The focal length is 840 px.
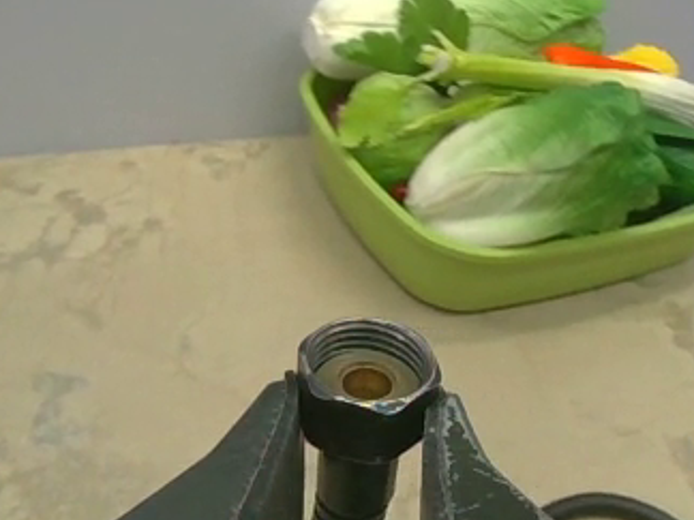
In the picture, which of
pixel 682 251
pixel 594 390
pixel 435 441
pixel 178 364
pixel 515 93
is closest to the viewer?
pixel 435 441

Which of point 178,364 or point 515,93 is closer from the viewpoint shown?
point 178,364

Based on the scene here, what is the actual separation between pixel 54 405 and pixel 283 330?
0.504 ft

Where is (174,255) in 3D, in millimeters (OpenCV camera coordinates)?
(-124, -3, 618)

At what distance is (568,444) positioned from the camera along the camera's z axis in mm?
536

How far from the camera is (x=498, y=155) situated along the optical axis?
545 millimetres

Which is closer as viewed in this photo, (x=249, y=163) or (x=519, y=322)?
(x=519, y=322)

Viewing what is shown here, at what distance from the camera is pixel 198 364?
1.778ft

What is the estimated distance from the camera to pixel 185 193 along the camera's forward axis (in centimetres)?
67.9

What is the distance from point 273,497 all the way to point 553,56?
0.654 m

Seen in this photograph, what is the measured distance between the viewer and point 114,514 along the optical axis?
451mm

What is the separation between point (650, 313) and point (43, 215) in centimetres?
47.3

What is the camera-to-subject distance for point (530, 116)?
551 millimetres

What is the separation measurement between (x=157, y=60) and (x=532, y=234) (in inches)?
13.17

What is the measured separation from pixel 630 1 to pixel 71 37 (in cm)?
54.3

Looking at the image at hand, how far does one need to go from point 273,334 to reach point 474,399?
0.143 meters

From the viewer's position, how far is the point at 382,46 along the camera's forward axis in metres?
0.644

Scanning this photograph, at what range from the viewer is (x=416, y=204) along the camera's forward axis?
0.567m

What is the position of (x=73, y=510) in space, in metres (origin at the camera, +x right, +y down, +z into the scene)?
(-0.144, 0.133, 0.450)

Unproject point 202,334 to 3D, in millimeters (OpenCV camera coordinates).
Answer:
(-95, 50, 563)

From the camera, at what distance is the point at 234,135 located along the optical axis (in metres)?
0.752

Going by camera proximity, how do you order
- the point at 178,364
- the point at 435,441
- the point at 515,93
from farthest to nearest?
the point at 515,93
the point at 178,364
the point at 435,441

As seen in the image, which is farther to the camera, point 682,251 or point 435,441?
point 682,251
